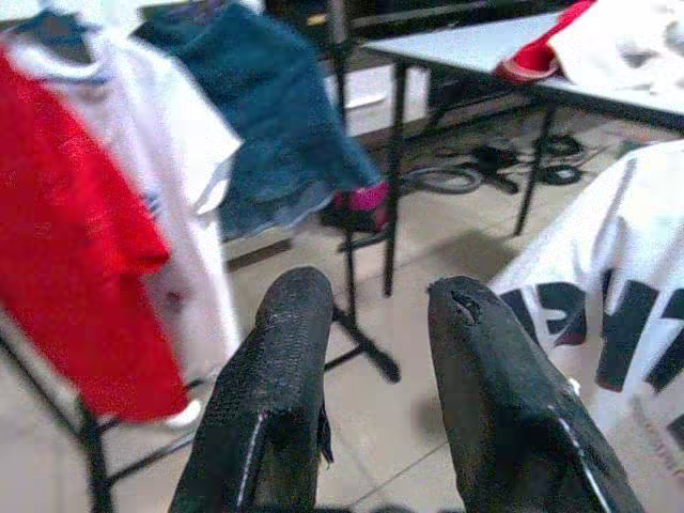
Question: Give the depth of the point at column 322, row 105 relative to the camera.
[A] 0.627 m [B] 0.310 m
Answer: A

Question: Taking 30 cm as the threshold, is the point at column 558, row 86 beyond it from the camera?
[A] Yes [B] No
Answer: A

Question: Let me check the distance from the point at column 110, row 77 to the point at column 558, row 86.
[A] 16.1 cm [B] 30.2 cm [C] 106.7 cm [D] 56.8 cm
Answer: D

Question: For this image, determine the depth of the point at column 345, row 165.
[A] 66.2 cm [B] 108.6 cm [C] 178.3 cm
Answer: A

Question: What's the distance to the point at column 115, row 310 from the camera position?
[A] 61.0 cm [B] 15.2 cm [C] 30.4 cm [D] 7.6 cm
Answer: A

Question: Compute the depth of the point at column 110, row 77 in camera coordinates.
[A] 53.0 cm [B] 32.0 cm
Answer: A

